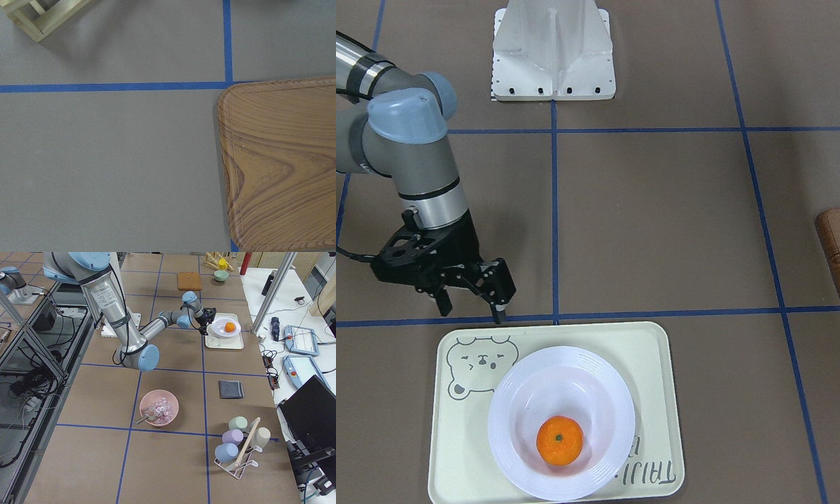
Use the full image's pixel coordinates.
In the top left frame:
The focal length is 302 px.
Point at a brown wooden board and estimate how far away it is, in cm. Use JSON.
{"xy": [299, 167], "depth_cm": 38.3}
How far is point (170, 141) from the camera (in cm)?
39.7
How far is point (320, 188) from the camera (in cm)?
38.0
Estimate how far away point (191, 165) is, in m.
0.394
